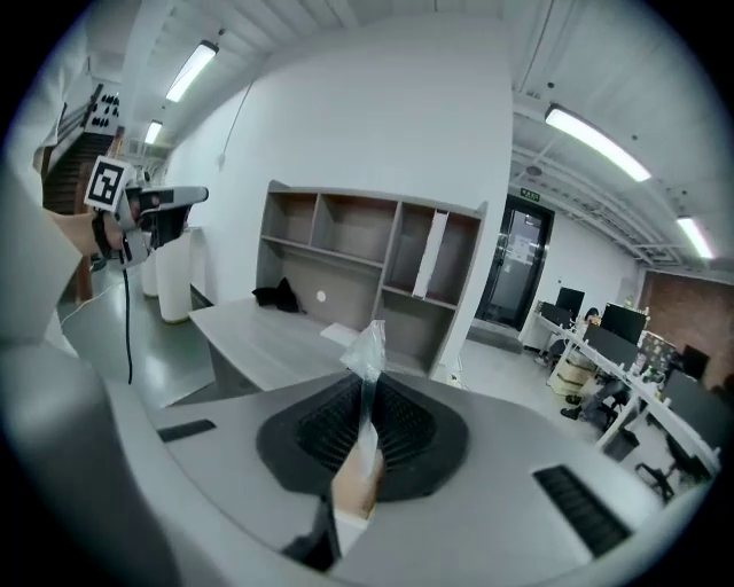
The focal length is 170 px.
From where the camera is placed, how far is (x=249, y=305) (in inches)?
29.82

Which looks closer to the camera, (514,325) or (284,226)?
(284,226)

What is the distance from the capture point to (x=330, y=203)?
66.4 cm

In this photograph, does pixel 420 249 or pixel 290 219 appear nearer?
pixel 420 249

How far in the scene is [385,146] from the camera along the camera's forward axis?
60.0 centimetres

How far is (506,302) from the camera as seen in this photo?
2952mm

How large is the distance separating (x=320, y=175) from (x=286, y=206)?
0.767 feet

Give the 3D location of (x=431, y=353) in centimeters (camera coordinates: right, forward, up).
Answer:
(24.7, 65.2, -27.1)

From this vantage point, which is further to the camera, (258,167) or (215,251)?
(215,251)

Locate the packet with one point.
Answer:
(368, 351)

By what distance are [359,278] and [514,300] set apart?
3.66 metres

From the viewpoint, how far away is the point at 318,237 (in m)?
0.66

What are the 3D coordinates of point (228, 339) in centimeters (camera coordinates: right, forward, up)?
(-49.1, 48.5, -18.4)

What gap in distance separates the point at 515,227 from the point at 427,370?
3589mm

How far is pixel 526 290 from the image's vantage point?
2761 mm

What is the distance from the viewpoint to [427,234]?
61.1 cm

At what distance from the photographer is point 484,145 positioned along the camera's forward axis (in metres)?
0.48

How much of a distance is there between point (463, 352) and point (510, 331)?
143.2 centimetres
